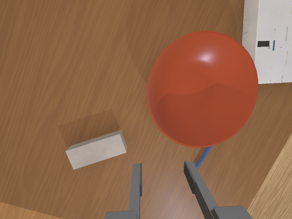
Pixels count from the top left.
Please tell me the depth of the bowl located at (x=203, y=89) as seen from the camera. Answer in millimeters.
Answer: 258 mm
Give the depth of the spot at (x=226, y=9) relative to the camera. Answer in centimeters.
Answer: 24.3 cm
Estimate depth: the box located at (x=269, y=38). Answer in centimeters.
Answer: 22.6 cm
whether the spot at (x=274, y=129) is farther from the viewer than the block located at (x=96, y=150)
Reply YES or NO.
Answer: YES
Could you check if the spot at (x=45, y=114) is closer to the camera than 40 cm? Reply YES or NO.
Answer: YES
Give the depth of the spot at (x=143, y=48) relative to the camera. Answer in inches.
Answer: 9.5 in
